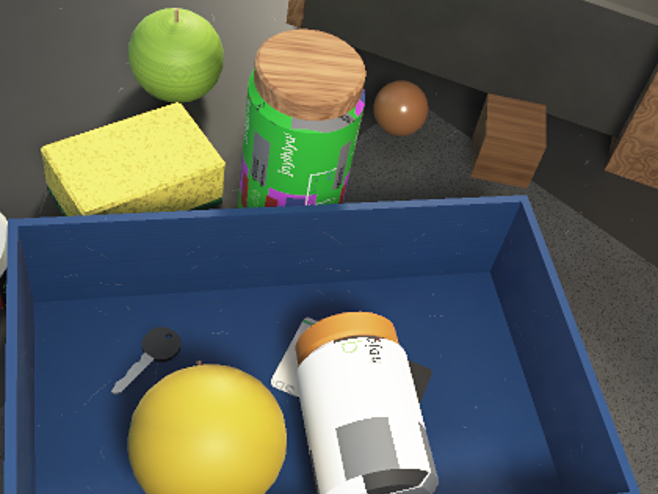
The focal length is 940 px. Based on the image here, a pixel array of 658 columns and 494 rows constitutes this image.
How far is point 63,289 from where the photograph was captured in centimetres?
55.9

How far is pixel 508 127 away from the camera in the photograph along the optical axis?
0.656m

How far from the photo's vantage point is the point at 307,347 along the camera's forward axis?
1.691 ft

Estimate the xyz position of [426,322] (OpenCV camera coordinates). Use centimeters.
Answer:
(6.2, 4.8, 59.3)

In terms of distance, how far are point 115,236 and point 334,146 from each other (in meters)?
0.132

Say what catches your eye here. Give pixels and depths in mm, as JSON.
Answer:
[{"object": "key", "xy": [152, 353], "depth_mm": 550}, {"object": "sponge", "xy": [135, 167], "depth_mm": 591}, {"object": "block", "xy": [508, 141], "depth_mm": 650}]

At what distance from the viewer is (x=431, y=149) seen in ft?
2.274

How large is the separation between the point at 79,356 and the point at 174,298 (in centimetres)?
6.7

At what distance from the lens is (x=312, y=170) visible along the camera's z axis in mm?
541

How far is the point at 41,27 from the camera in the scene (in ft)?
2.347

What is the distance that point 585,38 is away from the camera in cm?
65.6

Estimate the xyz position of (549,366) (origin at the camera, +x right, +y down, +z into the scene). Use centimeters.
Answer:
(12.9, 7.0, 54.3)

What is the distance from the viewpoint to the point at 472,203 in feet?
1.848
